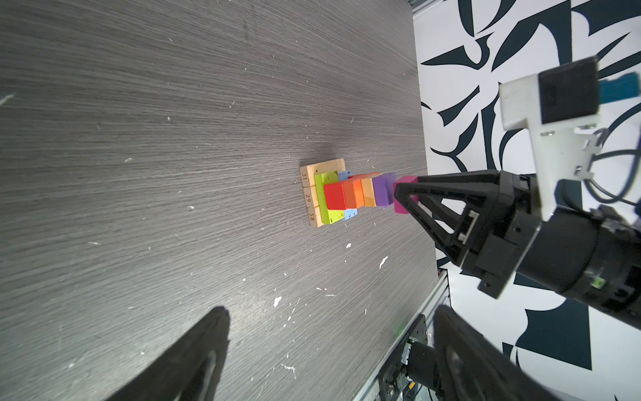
Tell me if the tool tip is pointed at the green block @ x=330, y=216 with no more than 4 cm of miss. True or false?
Answer: false
Looking at the image, how far left or right of the fingertips is the red block @ x=335, y=192?
Answer: right 1.0 cm
what depth is the red block @ x=335, y=192 at
Answer: 26.0 cm
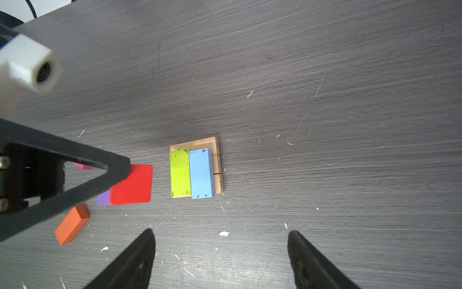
Tell me if the tool tip is pointed at the lime green rectangular block @ x=180, y=175 with no more than 3 cm of miss. True or false?
Answer: false
Looking at the image, how far left or right of the fingertips is the orange block @ x=77, y=217?
Answer: left 25.6 cm
what depth is the red block @ x=132, y=191 at
Answer: 13.0 cm
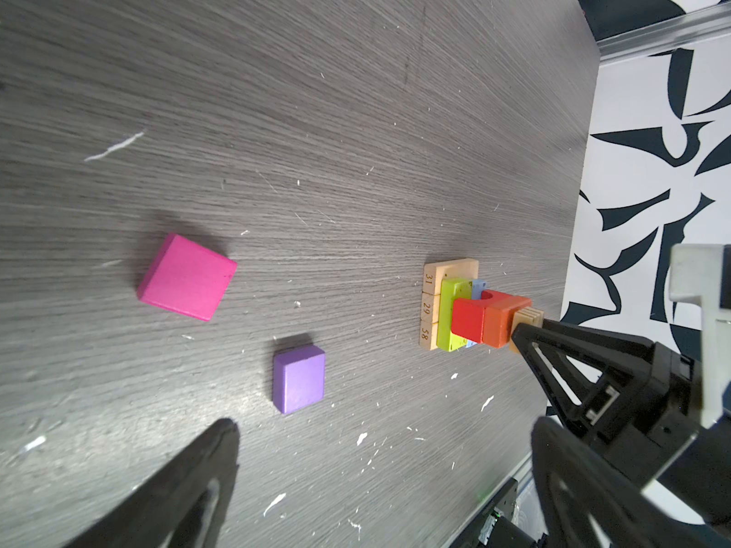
Tell me if the tool tip is pointed at the magenta cube @ x=188, y=276 with no more than 4 cm of miss. True or false?
Answer: false
Looking at the image, how far left or right of the fingertips is the lime green block?
Answer: right 7.0 cm
what depth is the purple cube @ x=298, y=366 at
Answer: 18.3 cm
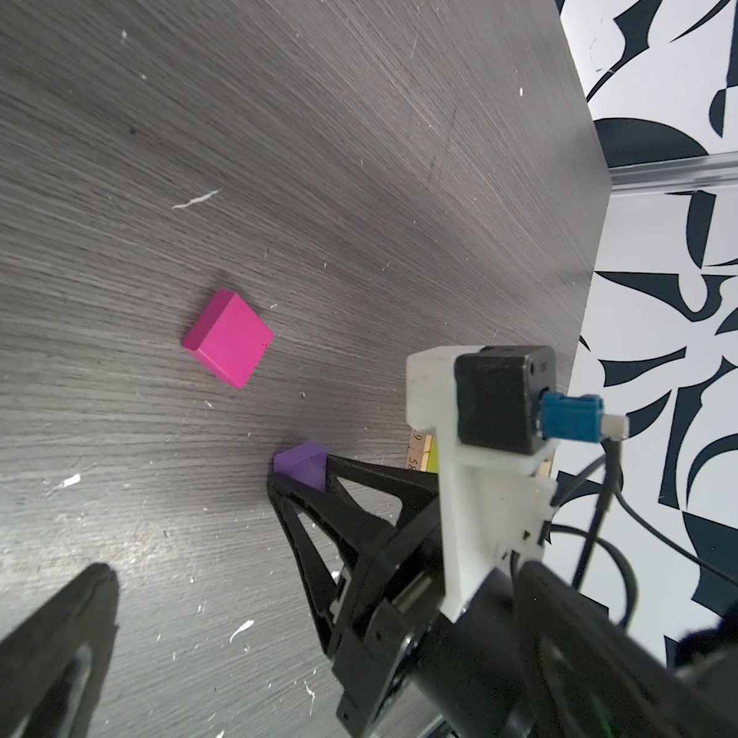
Tell me if the tool tip is pointed at the magenta cube @ x=228, y=339 with no more than 1.7 cm of miss. True or false?
Answer: false
what depth is the magenta cube @ x=228, y=339 at
Answer: 17.8 cm
